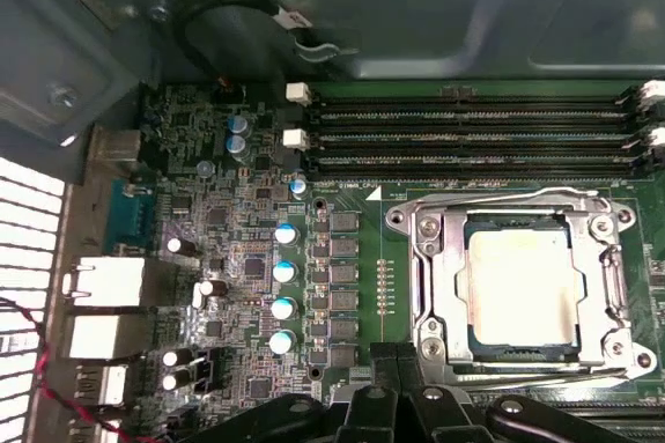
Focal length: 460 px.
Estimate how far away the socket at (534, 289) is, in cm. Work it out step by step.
Real size ≈ 8.2 cm
Edge pixels: (413, 296), (625, 284)
Size in pixels = sqrt((625 - 413)^2 + (296 - 284)^2) = 212 px
Distance = focal length * real size / size in pixels = 460 * 8.2 / 212 = 17.8 cm
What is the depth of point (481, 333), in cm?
17.1
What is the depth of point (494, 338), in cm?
17.0
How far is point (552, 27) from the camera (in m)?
0.172
